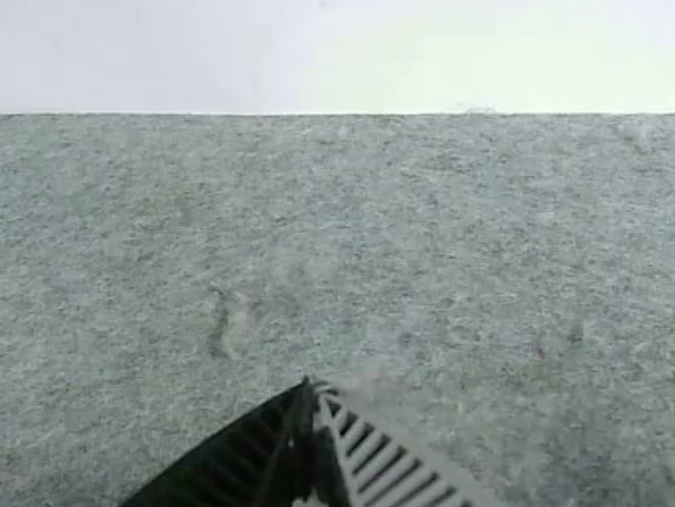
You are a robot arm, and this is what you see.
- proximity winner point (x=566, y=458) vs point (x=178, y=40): point (x=566, y=458)
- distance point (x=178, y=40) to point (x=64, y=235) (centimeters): 14.7
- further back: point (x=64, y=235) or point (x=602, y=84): point (x=602, y=84)
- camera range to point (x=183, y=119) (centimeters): 45.9
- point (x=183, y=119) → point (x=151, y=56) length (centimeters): 4.1
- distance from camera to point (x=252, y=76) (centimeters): 44.8
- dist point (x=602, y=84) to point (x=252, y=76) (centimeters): 21.1
